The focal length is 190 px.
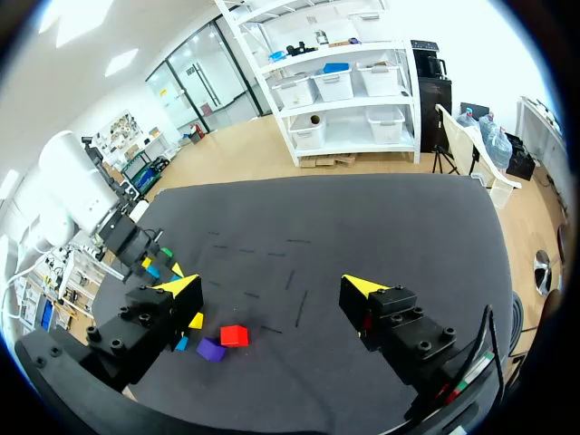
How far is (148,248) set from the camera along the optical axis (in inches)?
10.67

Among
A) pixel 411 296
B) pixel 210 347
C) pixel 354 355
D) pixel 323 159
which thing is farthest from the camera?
pixel 323 159

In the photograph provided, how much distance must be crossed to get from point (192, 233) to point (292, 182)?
0.969 ft

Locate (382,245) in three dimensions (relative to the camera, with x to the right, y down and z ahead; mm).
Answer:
(170, 55, 272)

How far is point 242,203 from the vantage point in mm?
483

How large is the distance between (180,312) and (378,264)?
10.70 inches

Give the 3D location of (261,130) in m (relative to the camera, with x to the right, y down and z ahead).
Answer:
(-0.259, -1.315, 2.920)

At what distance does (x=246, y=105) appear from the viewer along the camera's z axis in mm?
3508

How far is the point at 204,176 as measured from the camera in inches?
101.35

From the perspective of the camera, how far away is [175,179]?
9.923 feet

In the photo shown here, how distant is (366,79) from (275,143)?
5.005 ft

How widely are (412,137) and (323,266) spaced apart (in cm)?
158.2

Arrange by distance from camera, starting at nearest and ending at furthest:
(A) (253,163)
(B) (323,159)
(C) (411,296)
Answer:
(C) (411,296) < (B) (323,159) < (A) (253,163)

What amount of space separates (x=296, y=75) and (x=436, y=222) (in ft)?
4.94

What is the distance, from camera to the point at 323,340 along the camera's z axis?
0.696ft

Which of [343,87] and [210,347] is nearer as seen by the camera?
[210,347]

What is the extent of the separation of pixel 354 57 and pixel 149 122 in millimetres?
4977

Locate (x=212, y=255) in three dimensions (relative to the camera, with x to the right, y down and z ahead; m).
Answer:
(-0.143, 0.098, 0.399)

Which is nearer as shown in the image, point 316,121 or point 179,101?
point 316,121

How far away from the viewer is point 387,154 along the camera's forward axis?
56.76 inches

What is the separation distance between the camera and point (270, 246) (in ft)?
1.18

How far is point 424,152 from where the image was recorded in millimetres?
1281
